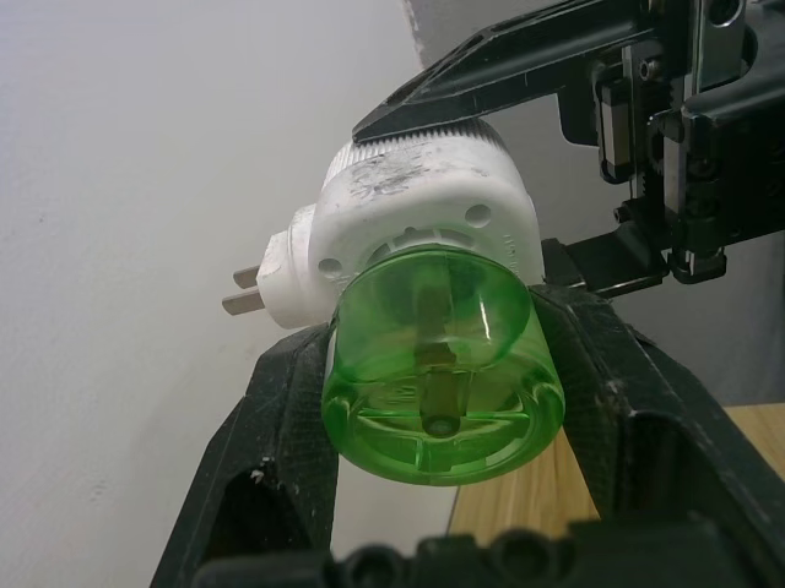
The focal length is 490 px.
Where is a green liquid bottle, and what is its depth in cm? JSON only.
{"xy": [443, 397], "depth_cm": 8.0}
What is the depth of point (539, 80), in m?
0.107
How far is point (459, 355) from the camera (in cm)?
7.5
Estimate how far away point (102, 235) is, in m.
0.246
